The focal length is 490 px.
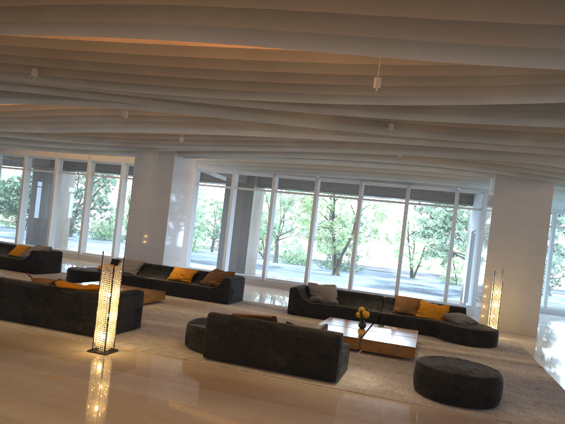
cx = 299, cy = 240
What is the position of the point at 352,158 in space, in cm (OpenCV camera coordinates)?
(120, -186, 1109)

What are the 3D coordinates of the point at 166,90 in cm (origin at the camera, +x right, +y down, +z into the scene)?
(-197, -222, 726)

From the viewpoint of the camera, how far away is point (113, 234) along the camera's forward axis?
16801 millimetres

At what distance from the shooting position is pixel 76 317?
6449mm

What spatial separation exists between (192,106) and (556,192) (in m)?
10.0

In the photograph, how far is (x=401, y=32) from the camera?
4.61 metres

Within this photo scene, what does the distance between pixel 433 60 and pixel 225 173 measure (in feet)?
38.7

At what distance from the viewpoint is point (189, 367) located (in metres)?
5.60

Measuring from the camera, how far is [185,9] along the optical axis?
15.9 ft

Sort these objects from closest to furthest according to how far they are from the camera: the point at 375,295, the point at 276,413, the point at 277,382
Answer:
the point at 276,413 < the point at 277,382 < the point at 375,295

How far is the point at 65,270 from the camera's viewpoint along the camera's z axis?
44.2 feet

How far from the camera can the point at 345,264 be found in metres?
14.9

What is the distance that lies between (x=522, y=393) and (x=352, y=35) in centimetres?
467

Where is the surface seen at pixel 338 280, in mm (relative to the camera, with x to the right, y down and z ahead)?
(1193, 1236, 14949)

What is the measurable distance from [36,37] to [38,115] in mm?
5176

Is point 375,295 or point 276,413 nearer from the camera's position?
point 276,413

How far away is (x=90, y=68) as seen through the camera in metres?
7.04

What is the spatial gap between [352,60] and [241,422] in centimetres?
439

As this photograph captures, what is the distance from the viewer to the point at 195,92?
7.19 m

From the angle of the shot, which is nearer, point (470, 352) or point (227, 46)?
point (227, 46)

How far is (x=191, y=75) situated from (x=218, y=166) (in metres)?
9.07

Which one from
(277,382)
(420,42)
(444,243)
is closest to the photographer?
(420,42)

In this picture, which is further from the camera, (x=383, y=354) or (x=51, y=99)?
(x=51, y=99)
